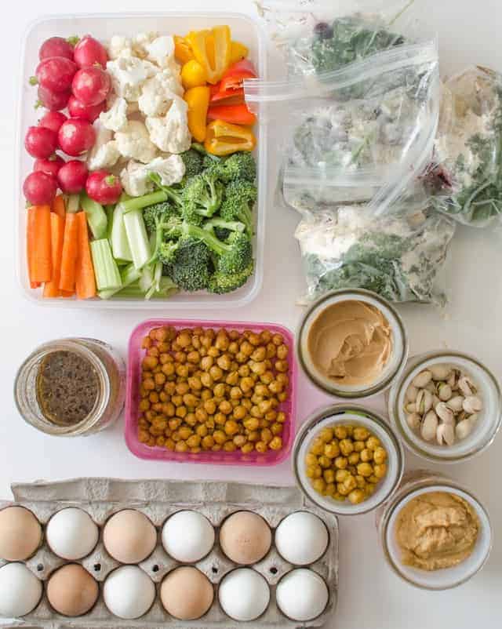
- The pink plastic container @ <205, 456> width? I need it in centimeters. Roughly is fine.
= 14
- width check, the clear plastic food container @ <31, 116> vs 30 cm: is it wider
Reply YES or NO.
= NO.
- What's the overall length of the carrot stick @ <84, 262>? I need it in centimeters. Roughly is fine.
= 7
